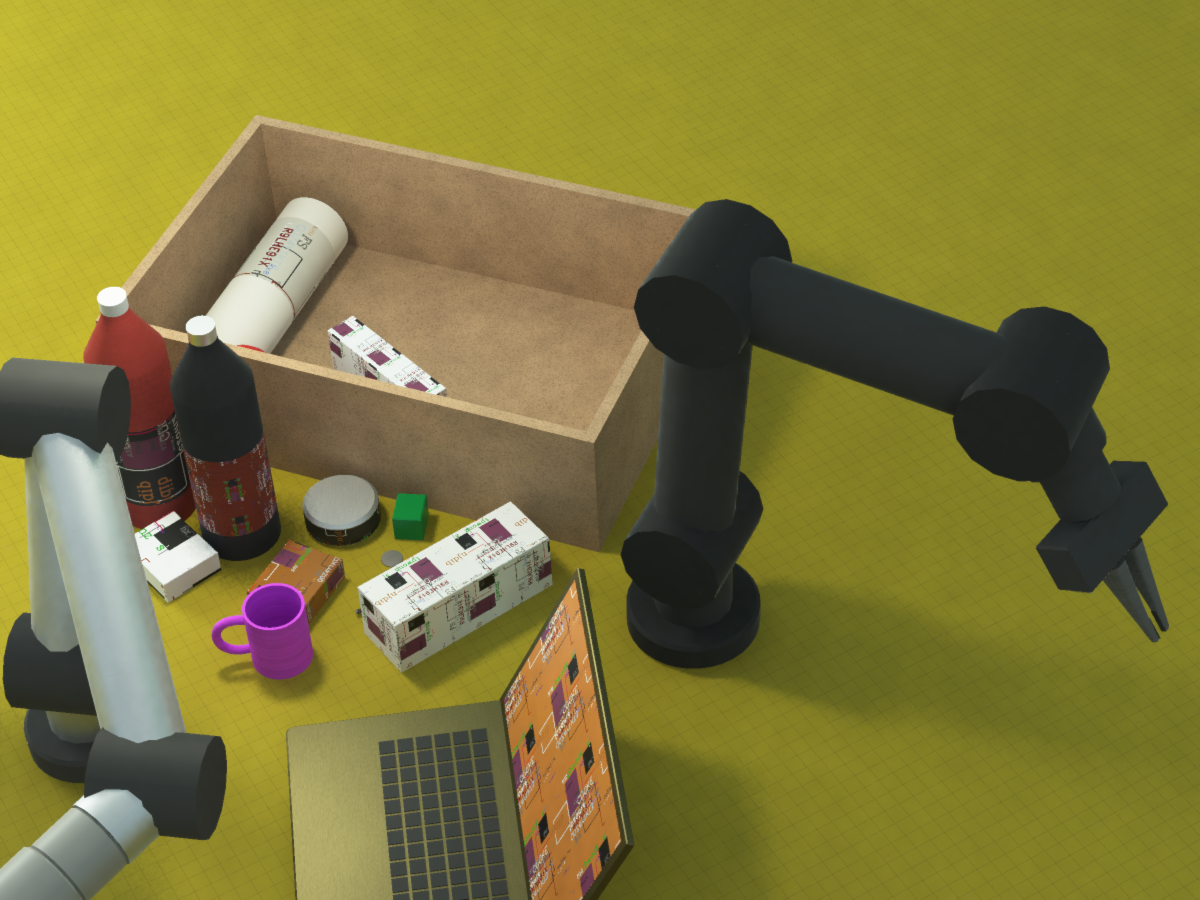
**Find the distance between the laptop at pixel (470, 787) and the camera. (Unit: m) Just the number.**
2.44

**Depth estimate for the box at pixel (304, 574), please. (Unit: m) Just the number.**
2.63

**Could you check which is nearer to the camera, the bottle at pixel (224, 446) or the surface at (899, 368)?**
surface at (899, 368)

**Say the depth of the surface at (527, 308). (Unit: m) Just the number.**
2.97

**Compared with the surface at (969, 451), is the surface at (961, 464) farther from the camera?**
Yes

**Distance from camera to the surface at (400, 822): does it exceed 3.1m?**
No

**distance from the bottle at pixel (224, 446) to the laptop at pixel (470, 787)? (Unit: m) Just the number.**
0.45

**Q: distance between the surface at (969, 451) and the box at pixel (304, 574)? (Unit: m) Just the number.**
0.80

